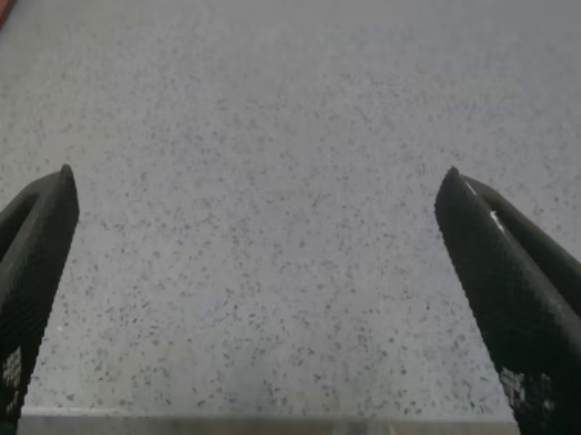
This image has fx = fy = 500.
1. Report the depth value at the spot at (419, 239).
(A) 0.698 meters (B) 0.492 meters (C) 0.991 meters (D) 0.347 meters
(D) 0.347 meters
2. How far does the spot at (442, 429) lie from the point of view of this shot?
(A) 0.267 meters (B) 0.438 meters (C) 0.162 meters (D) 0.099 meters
(A) 0.267 meters
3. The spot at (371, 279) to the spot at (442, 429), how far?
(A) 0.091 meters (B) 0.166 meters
(A) 0.091 meters
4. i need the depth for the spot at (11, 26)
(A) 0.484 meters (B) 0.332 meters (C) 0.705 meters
(A) 0.484 meters
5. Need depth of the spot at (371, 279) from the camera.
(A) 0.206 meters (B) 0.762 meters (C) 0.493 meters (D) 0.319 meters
(D) 0.319 meters
